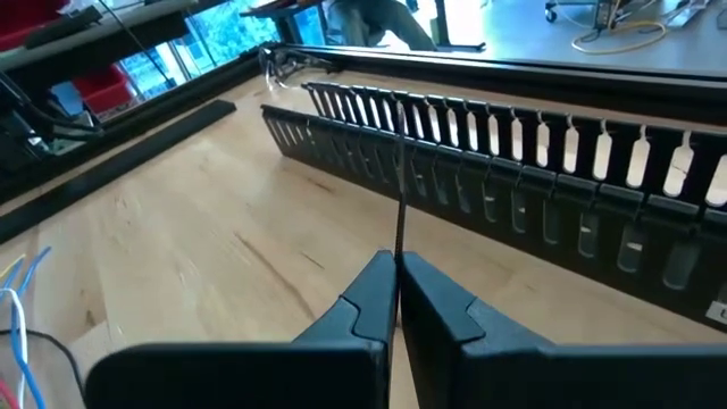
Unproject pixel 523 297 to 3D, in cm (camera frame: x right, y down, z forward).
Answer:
(6.8, 3.9, 15.6)

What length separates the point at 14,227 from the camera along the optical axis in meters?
0.35

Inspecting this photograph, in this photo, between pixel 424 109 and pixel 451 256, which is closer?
pixel 451 256

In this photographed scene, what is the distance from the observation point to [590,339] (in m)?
0.14

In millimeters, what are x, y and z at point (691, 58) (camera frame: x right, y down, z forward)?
(1727, -768, 1926)

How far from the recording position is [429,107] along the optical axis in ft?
0.75

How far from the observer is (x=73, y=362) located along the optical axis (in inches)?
7.76

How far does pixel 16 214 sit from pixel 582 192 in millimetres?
499

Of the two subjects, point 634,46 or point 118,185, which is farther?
point 634,46

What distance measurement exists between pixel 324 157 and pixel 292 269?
0.09 m

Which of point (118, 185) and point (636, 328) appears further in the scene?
point (118, 185)

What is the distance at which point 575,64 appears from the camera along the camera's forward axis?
0.872 feet

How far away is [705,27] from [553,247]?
9.614ft

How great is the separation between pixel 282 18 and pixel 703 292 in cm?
247.0

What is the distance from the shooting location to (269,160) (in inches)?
12.65

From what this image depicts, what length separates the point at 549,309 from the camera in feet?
0.49

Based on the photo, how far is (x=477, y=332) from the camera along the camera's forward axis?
0.200 ft

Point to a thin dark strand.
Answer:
(400, 230)
